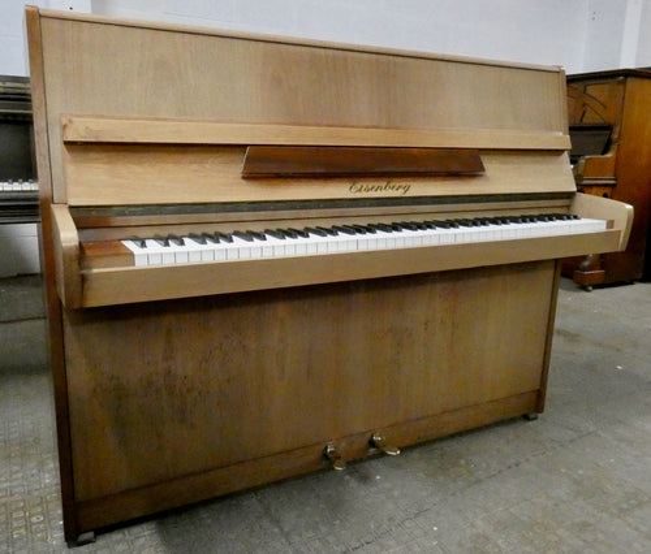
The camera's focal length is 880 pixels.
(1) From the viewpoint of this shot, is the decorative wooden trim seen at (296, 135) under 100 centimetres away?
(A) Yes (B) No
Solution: (B) No
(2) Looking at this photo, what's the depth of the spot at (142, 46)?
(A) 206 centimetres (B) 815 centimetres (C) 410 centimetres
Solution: (A) 206 centimetres
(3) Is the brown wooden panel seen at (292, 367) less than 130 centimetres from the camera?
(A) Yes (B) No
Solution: (B) No
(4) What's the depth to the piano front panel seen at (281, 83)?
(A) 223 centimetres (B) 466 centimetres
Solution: (A) 223 centimetres
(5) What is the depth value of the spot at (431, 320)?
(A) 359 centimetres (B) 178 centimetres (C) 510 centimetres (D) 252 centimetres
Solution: (D) 252 centimetres
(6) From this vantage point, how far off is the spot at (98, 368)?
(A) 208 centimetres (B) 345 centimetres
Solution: (A) 208 centimetres
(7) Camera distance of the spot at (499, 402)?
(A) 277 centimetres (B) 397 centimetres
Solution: (A) 277 centimetres
